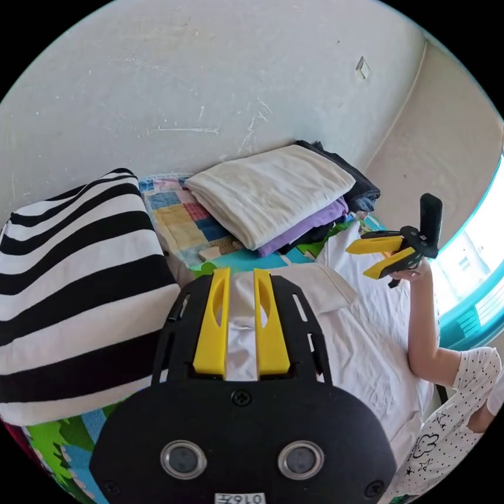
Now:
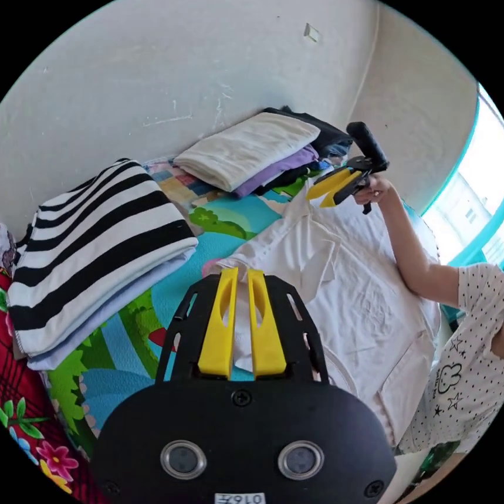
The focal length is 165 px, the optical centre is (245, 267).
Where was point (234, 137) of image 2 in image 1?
[263, 171]
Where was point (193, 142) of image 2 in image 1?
[212, 163]
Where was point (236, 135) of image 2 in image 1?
[265, 168]
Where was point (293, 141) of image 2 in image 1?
[328, 191]
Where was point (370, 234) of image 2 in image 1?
[387, 311]
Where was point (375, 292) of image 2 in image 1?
[384, 384]
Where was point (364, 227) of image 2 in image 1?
[382, 302]
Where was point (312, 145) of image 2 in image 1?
[344, 197]
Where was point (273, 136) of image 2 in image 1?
[307, 179]
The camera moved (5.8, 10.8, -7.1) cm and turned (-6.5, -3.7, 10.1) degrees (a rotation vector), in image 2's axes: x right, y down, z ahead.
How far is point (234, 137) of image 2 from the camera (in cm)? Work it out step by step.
In image 1: (263, 171)
Lens distortion: too large to triangulate
Estimated depth ≈ 43.2 cm
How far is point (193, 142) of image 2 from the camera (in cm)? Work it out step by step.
In image 1: (212, 163)
Lens distortion: too large to triangulate
Estimated depth ≈ 49.2 cm
